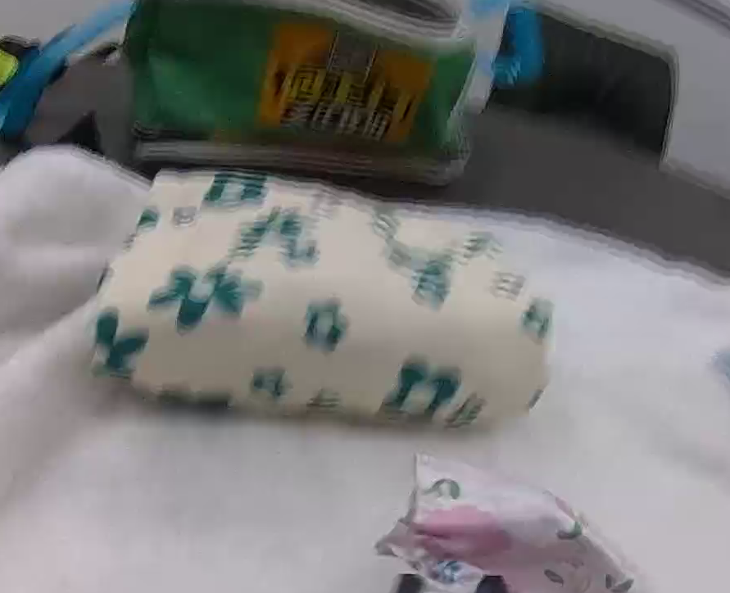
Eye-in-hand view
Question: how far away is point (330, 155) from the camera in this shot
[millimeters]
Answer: 475

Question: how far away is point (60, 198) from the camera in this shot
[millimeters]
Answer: 246

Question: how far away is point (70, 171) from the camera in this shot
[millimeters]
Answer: 263

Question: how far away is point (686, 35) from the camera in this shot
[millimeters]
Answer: 2176

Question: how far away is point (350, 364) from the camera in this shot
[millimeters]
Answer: 206

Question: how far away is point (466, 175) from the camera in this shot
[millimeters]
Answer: 527

